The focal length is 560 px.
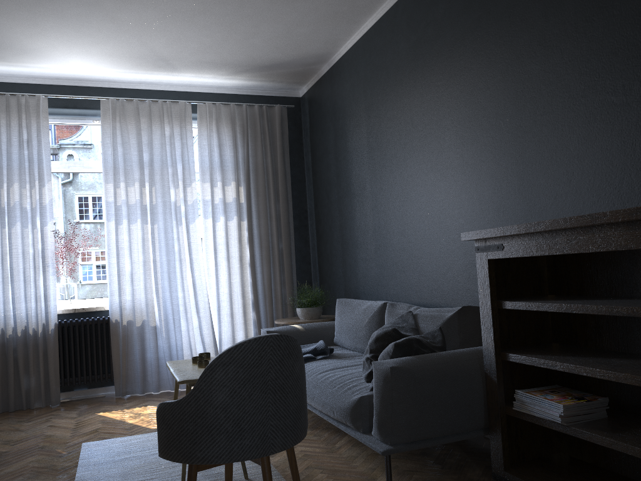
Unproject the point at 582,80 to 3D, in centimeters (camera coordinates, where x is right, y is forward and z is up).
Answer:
(118, 250, 76)

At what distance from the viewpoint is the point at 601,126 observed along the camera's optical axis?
7.92 feet

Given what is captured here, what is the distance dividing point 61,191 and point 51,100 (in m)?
0.85

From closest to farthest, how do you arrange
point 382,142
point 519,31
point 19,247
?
point 519,31 → point 382,142 → point 19,247

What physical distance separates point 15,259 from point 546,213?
4.33 m

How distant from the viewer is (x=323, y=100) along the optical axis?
5467 millimetres

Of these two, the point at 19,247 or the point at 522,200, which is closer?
the point at 522,200

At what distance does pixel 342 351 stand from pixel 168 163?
258cm

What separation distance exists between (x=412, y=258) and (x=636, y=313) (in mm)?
2177

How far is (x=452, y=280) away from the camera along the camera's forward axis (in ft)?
11.6

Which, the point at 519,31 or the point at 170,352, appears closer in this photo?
the point at 519,31

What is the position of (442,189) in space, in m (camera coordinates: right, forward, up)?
(0.79, 3.58, 0.39)

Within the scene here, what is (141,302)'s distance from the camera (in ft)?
17.1

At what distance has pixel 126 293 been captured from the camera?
5140 millimetres

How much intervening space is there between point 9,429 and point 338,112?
12.3 ft

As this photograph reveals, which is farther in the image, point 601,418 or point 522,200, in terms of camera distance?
point 522,200

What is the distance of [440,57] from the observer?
11.6 feet

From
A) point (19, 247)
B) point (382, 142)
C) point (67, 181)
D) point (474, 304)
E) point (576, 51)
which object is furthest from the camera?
point (67, 181)

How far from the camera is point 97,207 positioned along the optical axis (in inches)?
216

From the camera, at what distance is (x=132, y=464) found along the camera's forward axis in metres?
3.17

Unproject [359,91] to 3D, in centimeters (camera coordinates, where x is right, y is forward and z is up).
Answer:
(33, 468, 133)

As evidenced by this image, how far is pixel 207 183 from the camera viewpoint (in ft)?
18.0

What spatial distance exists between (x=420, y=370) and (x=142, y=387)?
3415mm
